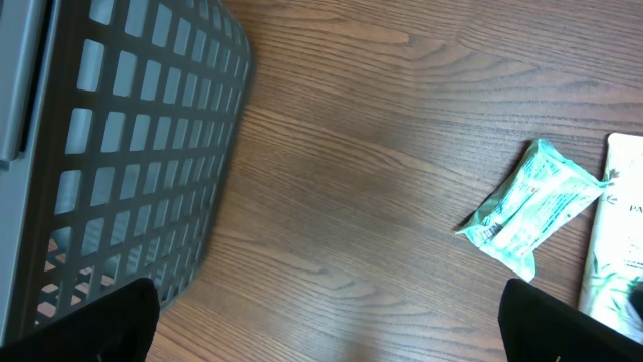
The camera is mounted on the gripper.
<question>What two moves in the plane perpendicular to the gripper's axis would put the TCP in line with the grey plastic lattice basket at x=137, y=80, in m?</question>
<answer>left: 0.117 m, up: 0.040 m</answer>
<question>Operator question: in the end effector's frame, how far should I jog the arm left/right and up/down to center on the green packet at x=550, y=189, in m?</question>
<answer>right: 0.217 m, down: 0.070 m</answer>
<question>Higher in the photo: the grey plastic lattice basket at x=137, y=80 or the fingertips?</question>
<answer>the grey plastic lattice basket at x=137, y=80</answer>
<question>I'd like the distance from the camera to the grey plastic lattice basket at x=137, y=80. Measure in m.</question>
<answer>about 0.205 m</answer>
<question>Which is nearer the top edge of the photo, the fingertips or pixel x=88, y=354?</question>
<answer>the fingertips</answer>
